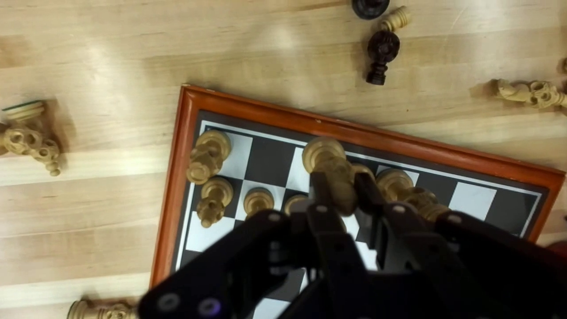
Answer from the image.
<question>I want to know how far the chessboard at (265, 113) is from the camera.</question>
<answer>It's roughly 28.7 cm from the lens.</answer>
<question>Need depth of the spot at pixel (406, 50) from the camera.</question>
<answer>About 29.6 cm.</answer>
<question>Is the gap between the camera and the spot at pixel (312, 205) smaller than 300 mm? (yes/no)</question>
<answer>yes</answer>
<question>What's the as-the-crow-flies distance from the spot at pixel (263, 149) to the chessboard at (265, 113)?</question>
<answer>3.2 cm</answer>
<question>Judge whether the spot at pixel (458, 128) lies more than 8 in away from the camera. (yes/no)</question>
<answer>yes</answer>
